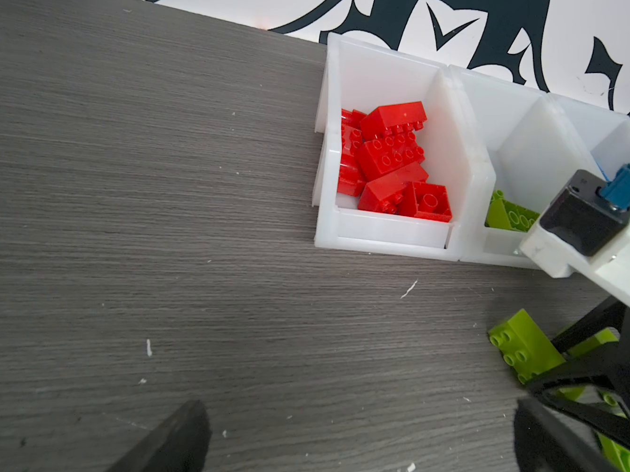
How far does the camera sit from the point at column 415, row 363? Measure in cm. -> Roughly 22.5 centimetres.
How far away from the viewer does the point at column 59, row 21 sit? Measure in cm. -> 35.8 centimetres, roughly.
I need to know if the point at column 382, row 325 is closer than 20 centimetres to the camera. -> no
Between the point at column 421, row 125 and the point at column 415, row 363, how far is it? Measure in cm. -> Somewhere around 20.9 centimetres.
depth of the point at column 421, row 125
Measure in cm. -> 30.4 centimetres.
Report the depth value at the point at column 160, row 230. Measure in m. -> It's about 0.253 metres away.
